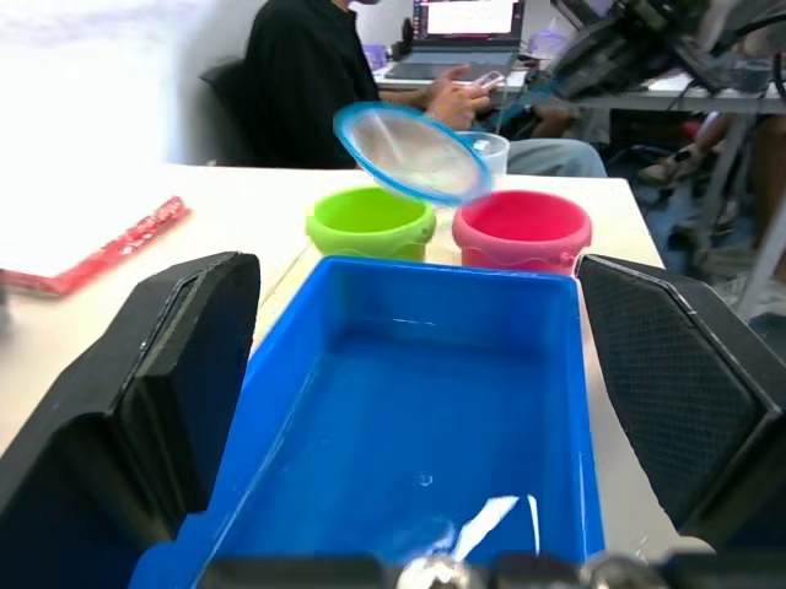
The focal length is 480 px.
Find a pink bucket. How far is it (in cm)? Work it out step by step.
Location: (533, 244)
Edge pixels: (453, 224), (591, 236)
Size in pixels = sqrt((591 - 453)^2 + (236 - 224)^2) = 139 px
True size ≈ 10.5 cm
Distance from the camera = focal length * true size / size in pixels = 480 * 10.5 / 139 = 36.3 cm
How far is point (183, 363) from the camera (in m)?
0.06
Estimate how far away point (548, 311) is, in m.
0.34
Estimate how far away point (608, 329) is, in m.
0.09
